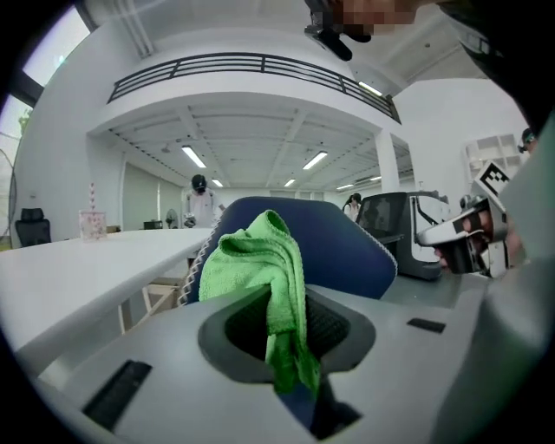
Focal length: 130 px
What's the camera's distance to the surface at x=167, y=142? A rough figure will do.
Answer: Approximately 226 cm
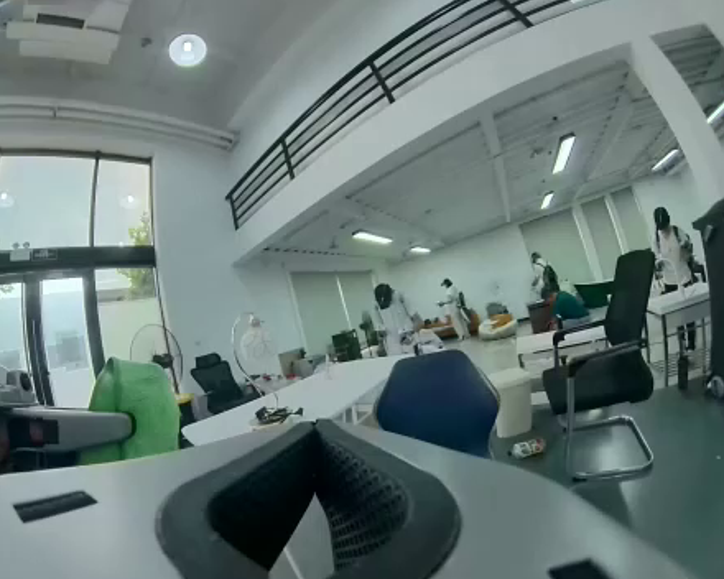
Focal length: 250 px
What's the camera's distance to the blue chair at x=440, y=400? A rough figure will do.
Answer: Approximately 90 cm
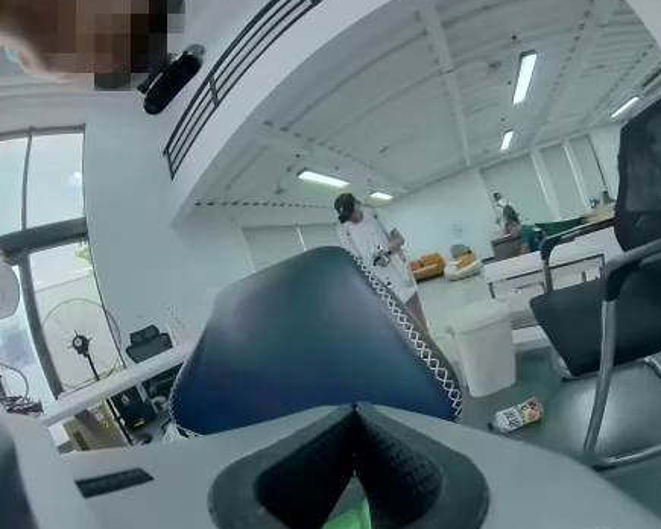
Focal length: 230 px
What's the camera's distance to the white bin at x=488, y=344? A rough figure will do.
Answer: Approximately 84 cm
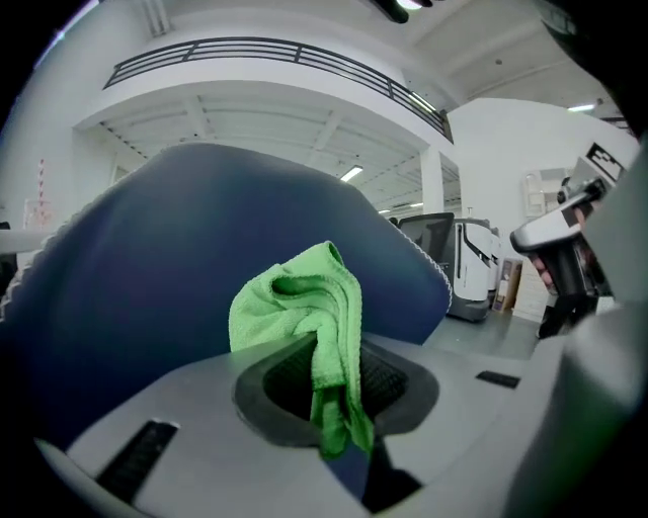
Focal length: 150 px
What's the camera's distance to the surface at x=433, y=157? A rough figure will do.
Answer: Approximately 190 cm
